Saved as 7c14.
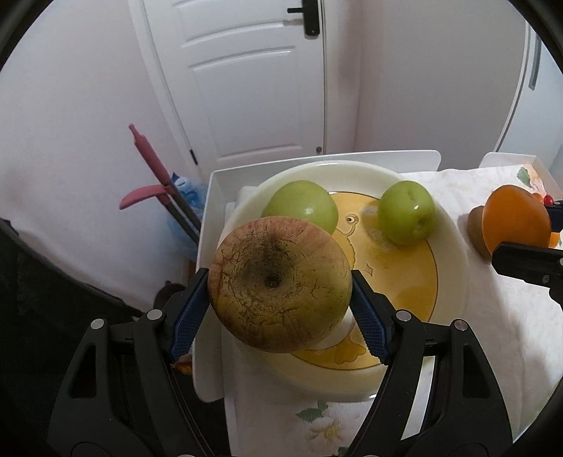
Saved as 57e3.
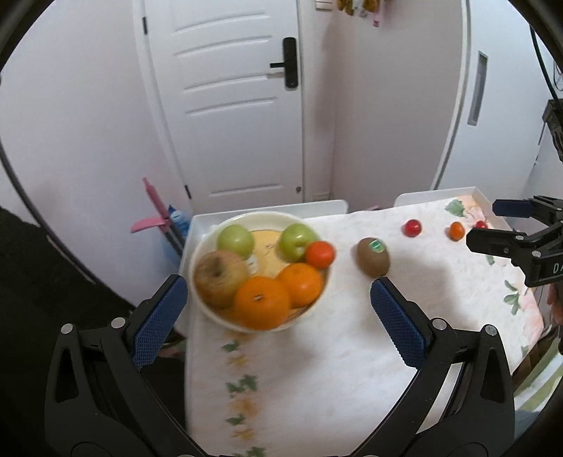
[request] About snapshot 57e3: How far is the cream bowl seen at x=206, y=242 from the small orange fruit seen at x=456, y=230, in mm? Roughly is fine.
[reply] Around 440 millimetres
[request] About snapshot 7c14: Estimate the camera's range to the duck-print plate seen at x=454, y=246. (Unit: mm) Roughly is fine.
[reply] Around 136 millimetres
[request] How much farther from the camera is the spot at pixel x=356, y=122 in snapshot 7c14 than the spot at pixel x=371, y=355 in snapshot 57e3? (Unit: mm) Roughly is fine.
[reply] 873 millimetres
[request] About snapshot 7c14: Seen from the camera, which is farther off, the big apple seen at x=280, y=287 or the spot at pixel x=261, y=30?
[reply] The spot at pixel x=261, y=30
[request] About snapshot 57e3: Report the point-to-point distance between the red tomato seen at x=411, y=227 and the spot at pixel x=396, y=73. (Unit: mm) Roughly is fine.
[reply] Around 487 millimetres
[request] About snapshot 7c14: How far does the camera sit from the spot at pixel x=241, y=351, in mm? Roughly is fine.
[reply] Around 128 millimetres
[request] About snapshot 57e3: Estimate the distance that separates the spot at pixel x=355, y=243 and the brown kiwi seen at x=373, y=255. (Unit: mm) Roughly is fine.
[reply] Around 59 millimetres
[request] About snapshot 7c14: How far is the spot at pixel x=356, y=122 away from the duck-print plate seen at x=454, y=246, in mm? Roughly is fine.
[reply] Around 1122 millimetres
